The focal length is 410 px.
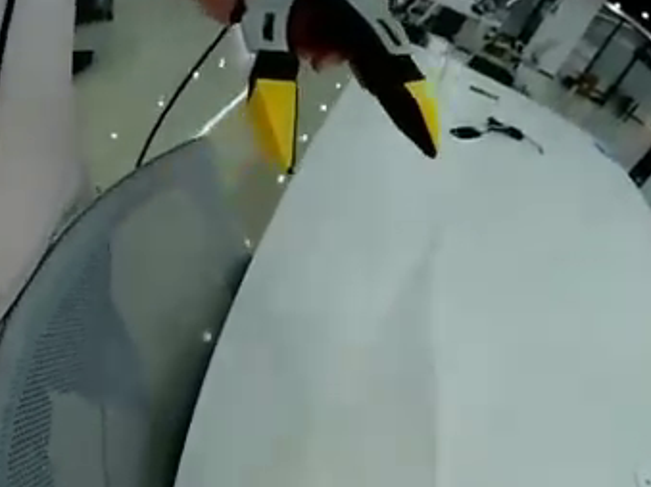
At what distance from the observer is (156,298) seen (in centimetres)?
37.0

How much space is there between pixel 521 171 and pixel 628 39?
5.827 metres

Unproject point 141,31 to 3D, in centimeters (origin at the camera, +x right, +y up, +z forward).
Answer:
(-208.9, 229.3, 360.0)

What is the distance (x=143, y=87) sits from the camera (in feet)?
9.013

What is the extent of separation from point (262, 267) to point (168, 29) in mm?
4377

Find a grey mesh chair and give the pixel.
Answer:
(83, 397)

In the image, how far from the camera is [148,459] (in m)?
0.300

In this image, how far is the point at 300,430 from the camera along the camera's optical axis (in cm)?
35.3

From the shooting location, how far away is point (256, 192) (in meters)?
2.215

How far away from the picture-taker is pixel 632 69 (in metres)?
4.375

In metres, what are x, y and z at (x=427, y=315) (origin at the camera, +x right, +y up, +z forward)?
(0.128, -0.091, 0.496)

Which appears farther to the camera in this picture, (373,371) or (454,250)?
(454,250)

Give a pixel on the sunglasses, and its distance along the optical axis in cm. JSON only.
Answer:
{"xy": [490, 131], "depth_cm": 105.3}

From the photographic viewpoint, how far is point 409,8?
4.943 meters

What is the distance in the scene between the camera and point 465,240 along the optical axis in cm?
63.4

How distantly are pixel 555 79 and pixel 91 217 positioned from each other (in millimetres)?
6501

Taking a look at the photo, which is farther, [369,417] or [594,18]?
[594,18]

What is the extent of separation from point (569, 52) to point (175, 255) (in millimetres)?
6420

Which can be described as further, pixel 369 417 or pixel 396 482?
pixel 369 417
